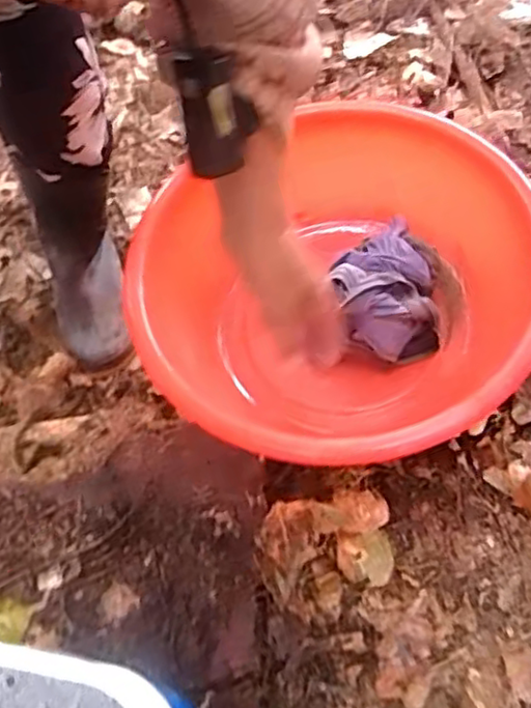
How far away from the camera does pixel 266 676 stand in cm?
72.9

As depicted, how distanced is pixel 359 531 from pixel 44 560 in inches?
13.28

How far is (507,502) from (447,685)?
197 millimetres

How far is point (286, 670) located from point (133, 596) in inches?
6.96

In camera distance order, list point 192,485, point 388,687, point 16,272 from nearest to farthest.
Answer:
point 388,687, point 192,485, point 16,272

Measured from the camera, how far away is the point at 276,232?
47.6 centimetres

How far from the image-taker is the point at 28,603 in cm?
75.5

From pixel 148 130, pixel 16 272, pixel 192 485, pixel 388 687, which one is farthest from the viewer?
pixel 148 130

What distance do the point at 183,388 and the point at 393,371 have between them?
31.4cm

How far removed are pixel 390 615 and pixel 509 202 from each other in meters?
0.475

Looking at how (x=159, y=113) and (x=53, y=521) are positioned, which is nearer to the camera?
(x=53, y=521)

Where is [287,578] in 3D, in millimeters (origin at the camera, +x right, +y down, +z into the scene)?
(26, 233, 751)

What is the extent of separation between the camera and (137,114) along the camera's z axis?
1.169 meters

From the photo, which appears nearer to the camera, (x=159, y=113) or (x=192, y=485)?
(x=192, y=485)

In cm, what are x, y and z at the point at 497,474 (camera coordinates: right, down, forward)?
(26.7, 13.6, 78.8)

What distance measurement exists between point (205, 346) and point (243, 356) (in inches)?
2.06

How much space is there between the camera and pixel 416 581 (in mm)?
750

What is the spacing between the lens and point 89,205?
851 mm

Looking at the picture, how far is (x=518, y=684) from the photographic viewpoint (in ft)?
2.273

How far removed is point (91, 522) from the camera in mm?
796

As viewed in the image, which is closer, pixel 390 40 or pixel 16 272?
pixel 16 272

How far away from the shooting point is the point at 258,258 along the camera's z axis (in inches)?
19.45

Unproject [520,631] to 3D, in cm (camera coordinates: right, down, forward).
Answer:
(26.0, 27.9, 71.1)
